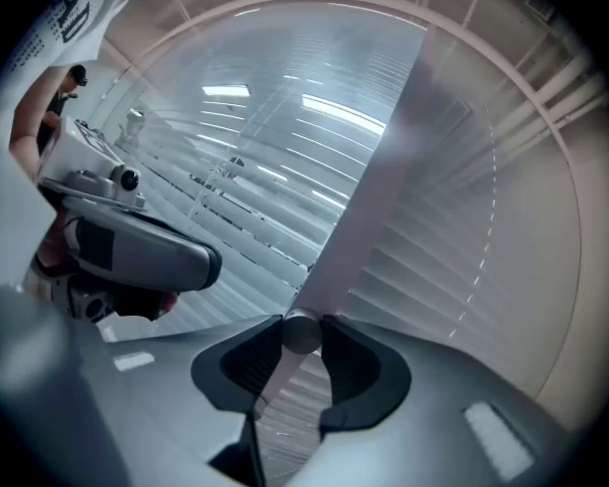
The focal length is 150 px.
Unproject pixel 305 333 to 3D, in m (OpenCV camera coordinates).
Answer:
(0.001, 0.063, 0.098)

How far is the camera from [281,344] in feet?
0.33

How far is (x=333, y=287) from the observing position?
11.2cm

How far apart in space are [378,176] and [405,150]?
0.04 meters

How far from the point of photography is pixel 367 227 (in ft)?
0.37

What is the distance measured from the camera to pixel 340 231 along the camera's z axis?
11.6 cm

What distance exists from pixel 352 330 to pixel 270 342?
0.05m

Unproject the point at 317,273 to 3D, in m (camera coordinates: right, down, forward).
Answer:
(0.010, 0.023, 0.115)

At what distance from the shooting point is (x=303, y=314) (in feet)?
0.33

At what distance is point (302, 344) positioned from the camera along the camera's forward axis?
9.7cm

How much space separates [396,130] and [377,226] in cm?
9.9

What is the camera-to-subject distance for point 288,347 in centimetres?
9.7

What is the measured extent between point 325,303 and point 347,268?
0.106 feet

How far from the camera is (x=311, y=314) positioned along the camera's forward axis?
0.11 m

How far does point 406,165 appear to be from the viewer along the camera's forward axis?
0.11 meters

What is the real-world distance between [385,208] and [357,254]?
4.3 cm

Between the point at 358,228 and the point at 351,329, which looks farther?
the point at 358,228

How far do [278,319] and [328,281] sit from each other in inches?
1.79

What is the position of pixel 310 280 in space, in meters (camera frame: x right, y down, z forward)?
(0.004, 0.028, 0.115)
